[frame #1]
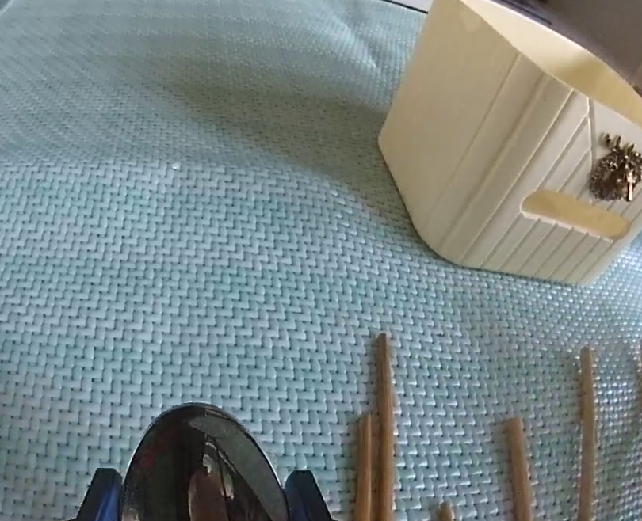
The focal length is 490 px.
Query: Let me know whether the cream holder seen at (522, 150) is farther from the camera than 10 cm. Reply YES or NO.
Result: YES
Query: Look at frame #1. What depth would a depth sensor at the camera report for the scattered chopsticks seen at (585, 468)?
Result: 21.0 cm
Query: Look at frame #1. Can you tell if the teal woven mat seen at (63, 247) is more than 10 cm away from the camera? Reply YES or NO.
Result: YES
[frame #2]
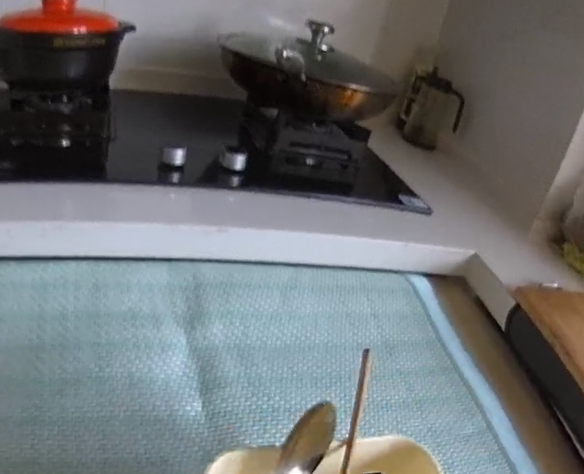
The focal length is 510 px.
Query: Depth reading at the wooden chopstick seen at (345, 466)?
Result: 29.4 cm
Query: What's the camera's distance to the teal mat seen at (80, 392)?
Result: 41.6 cm
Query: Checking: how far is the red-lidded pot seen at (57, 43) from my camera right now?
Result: 63.6 cm
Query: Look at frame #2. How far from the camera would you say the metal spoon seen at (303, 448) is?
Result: 26.2 cm
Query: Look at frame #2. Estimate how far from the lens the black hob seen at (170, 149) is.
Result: 69.0 cm
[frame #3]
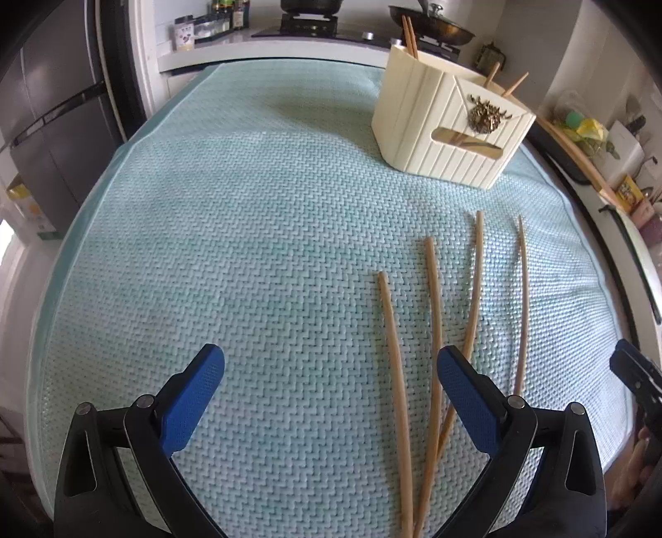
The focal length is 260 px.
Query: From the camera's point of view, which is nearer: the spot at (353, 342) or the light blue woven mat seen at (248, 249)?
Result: The spot at (353, 342)
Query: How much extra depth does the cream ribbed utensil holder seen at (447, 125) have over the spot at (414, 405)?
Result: 5.8 cm
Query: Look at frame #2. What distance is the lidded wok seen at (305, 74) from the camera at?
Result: 73.0 cm
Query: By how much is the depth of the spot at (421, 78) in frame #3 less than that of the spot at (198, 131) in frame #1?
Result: 12.5 cm
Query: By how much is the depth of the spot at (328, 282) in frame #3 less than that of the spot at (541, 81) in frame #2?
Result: 72.3 cm
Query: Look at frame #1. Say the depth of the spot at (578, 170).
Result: 22.8 cm
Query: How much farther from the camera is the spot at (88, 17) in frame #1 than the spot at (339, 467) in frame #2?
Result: 7.5 cm
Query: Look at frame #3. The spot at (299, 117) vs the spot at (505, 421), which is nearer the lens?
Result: The spot at (505, 421)
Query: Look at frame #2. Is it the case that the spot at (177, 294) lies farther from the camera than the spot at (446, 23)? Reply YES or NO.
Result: NO
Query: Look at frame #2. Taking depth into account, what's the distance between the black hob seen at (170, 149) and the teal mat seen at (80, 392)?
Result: 38.1 cm
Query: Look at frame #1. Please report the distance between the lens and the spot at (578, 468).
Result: 21.1 cm
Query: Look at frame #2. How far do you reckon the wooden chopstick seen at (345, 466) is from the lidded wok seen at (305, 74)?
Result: 57.9 cm
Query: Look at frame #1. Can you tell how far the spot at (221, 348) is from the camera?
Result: 19.6 cm
